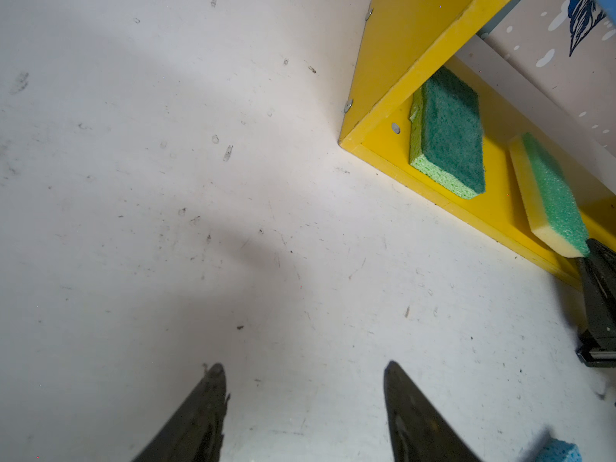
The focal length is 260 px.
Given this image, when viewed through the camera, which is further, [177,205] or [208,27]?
[208,27]

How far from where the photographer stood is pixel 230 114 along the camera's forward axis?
16.7cm

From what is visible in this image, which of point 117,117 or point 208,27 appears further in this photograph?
point 208,27

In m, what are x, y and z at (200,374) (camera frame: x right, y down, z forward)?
(-0.051, 0.063, 0.122)

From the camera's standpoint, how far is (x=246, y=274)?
0.472 feet

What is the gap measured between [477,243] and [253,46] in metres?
0.25

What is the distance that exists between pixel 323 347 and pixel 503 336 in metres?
0.18

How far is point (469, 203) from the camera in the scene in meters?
0.24

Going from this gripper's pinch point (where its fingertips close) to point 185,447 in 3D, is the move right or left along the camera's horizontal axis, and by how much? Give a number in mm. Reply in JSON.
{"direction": "left", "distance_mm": 29}

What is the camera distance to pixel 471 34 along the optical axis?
0.12 metres

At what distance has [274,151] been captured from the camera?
0.17m

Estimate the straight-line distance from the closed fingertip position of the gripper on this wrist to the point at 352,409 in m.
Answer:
0.08

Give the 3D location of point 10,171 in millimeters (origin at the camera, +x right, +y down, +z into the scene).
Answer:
(-130, -24, 110)

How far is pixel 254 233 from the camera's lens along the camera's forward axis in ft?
0.50

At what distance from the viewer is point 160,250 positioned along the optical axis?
0.420 ft

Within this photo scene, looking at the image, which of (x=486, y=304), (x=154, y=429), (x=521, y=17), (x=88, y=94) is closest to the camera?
(x=154, y=429)

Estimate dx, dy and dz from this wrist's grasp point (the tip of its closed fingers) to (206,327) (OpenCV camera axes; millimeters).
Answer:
(-49, -4, 32)

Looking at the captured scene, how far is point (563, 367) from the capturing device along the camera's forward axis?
25.4 cm

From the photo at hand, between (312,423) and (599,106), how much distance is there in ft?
2.41

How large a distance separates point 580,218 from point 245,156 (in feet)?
1.10

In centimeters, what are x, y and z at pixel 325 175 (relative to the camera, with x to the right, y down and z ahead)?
(1.2, -3.8, 18.8)

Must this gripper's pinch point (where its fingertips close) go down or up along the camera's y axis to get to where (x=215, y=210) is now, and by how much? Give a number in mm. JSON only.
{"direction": "up", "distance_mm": 59}

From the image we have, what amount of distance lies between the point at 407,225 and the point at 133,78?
0.21 meters

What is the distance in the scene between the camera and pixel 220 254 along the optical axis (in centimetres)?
14.0

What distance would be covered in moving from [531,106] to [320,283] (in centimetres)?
47.3

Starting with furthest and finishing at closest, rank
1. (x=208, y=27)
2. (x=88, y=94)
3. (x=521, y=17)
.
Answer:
1. (x=521, y=17)
2. (x=208, y=27)
3. (x=88, y=94)
